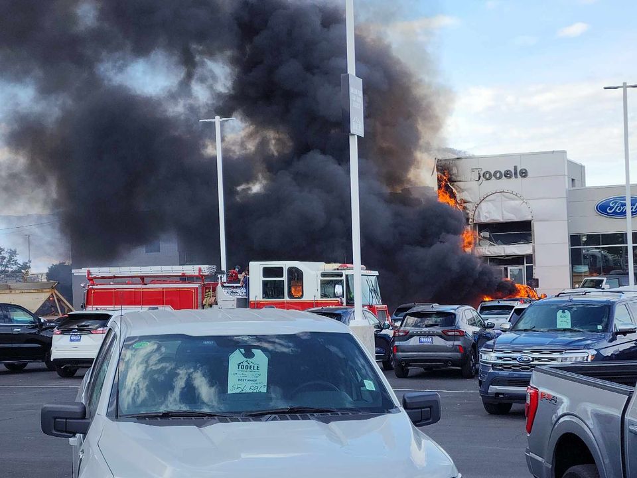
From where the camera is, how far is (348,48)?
55.5 feet

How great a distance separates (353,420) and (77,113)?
46303 millimetres

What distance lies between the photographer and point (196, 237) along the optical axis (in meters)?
46.7

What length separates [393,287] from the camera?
43.7 meters

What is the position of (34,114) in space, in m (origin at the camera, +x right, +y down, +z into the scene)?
(-15.32, -6.71, 47.19)

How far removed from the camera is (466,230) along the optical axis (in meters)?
46.8

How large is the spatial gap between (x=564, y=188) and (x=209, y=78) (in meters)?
20.5

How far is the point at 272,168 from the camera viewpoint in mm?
47719

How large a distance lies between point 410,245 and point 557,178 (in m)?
9.53

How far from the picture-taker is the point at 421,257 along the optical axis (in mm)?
43062

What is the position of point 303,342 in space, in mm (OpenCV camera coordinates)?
(-86, 592, 5027)

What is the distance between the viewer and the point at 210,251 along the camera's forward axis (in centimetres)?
4659

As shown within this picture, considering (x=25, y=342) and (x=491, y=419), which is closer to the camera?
(x=491, y=419)

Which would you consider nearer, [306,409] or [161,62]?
[306,409]

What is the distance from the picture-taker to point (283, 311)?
5.86 meters

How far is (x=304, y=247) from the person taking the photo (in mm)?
43594

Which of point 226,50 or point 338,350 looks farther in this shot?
point 226,50

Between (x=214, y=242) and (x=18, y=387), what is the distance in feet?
94.2

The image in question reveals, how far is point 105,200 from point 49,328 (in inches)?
1061

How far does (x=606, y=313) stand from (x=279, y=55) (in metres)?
39.1

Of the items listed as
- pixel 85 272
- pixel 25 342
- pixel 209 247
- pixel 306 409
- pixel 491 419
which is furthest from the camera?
pixel 209 247

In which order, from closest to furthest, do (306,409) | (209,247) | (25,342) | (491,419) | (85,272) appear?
(306,409) → (491,419) → (25,342) → (85,272) → (209,247)

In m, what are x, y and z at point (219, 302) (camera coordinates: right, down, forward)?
(-2.73, 1.74, 24.08)
